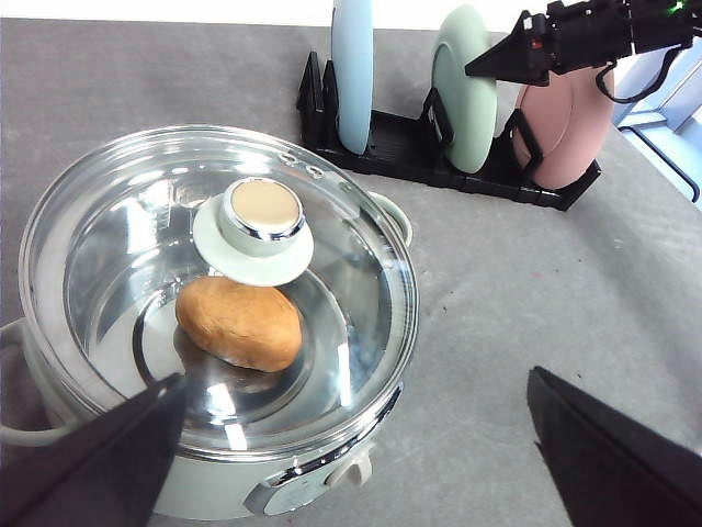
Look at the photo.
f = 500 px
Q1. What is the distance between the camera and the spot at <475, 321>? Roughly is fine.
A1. 56 cm

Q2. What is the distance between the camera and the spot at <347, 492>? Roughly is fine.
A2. 40 cm

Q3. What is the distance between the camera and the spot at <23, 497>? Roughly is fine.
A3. 7 cm

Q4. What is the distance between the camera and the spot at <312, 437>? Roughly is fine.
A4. 28 cm

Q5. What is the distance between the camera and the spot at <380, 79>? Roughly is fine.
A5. 80 cm

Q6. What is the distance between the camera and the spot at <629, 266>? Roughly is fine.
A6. 72 cm

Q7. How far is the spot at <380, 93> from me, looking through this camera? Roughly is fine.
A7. 77 cm

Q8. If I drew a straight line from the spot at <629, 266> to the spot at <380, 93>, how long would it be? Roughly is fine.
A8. 45 cm

